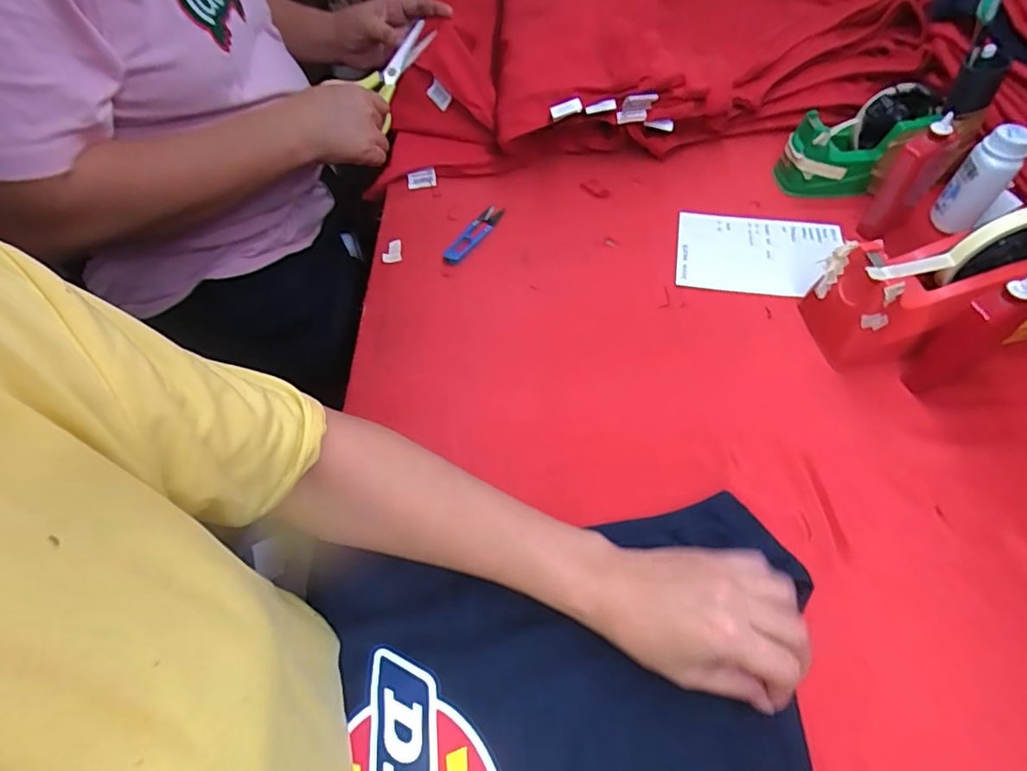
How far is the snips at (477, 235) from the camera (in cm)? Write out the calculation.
Edges: (445, 263), (501, 208)
Actual size: about 8.6 cm
Apparent size = sqrt((501 - 445)^2 + (263 - 208)^2) = 78 px
Focal length: about 540 px
Depth = focal length * actual size / apparent size = 540 * 8.6 / 78 = 59.5 cm
